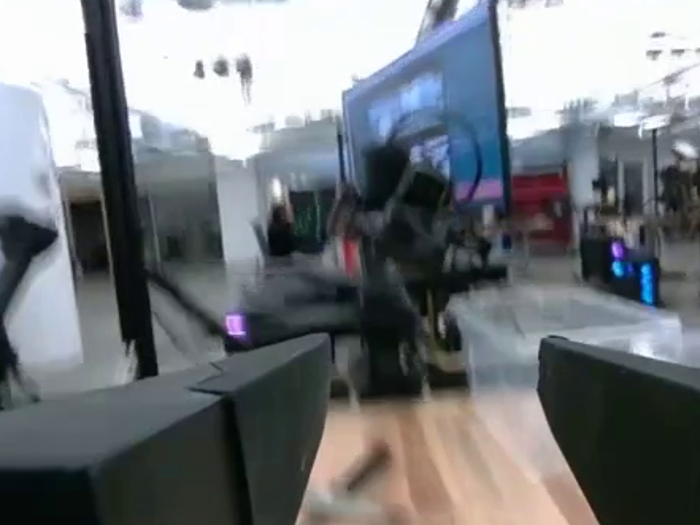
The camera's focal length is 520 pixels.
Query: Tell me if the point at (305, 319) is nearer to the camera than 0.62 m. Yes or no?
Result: No
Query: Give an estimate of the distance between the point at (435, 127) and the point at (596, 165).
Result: 4.17 m
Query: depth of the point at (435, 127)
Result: 1.21 m
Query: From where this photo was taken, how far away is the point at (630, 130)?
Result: 4.63 m
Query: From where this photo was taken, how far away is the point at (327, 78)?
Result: 4.62 m
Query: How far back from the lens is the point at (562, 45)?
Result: 4.62 m
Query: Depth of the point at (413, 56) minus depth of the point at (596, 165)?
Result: -3.50 m
